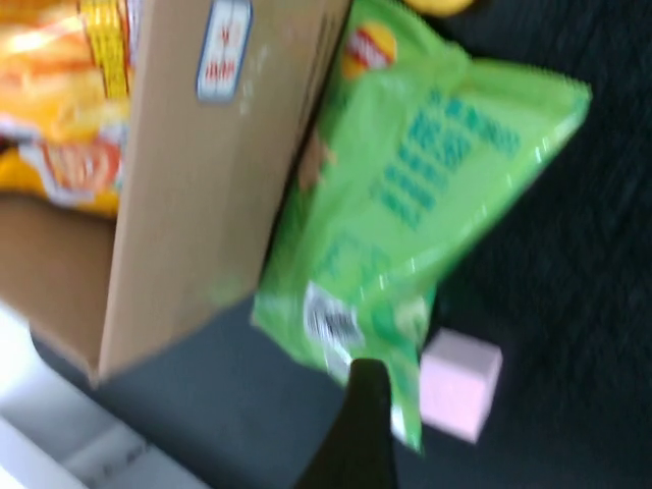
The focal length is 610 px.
depth from camera for the green snack bag at column 406, row 194
Report lengths in cm. Number only. 28.8
depth from camera for the surface at column 437, row 93
Report lengths in cm. Number only. 27.9
depth from camera for the pale pink cube at column 460, row 382
Report lengths in cm. Number only. 32.7
depth from camera for the surface at column 220, row 315
Report lengths in cm. Number only. 45.5
depth from camera for the surface at column 558, row 363
Report lengths in cm. Number only. 33.6
depth from camera for the surface at column 522, row 207
Report lengths in cm. Number only. 32.3
Camera distance of the surface at column 212, row 269 in cm? Number only. 31.7
